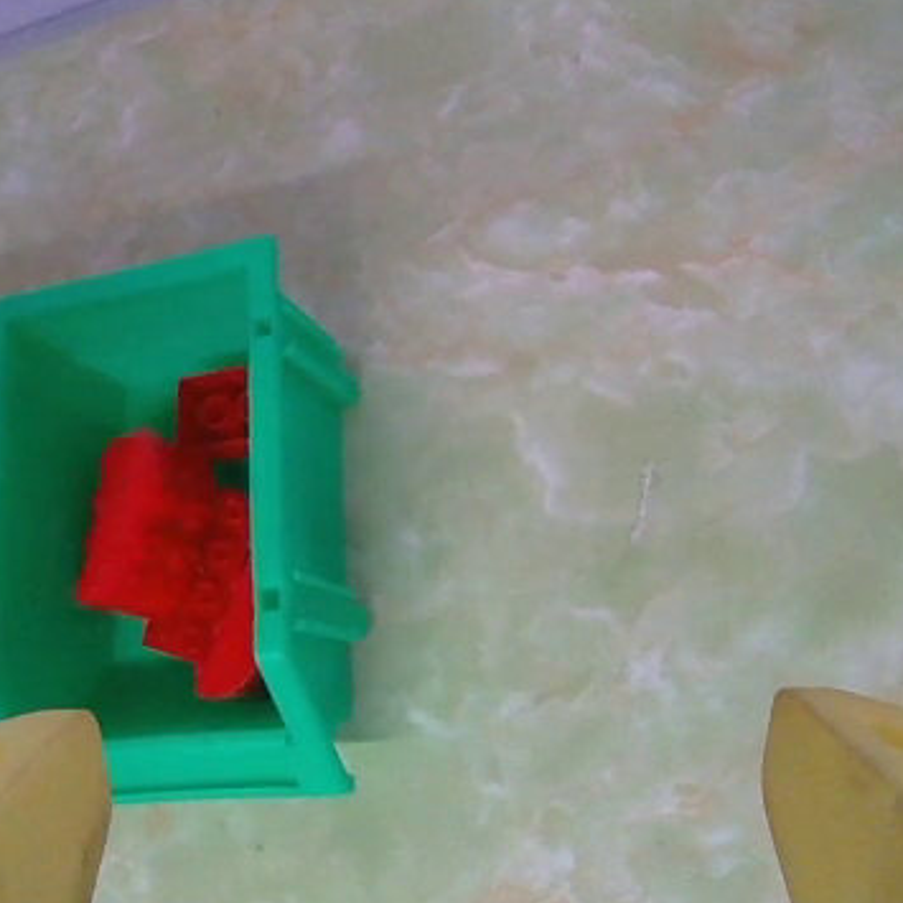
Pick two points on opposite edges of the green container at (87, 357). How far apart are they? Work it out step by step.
True size ≈ 18.3 cm
Edges: (146, 267), (165, 800)
Apparent size = √((165 − 146)² + (800 − 267)²) = 533 px
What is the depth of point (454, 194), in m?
0.413
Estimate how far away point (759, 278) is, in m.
0.358
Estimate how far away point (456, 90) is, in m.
0.431
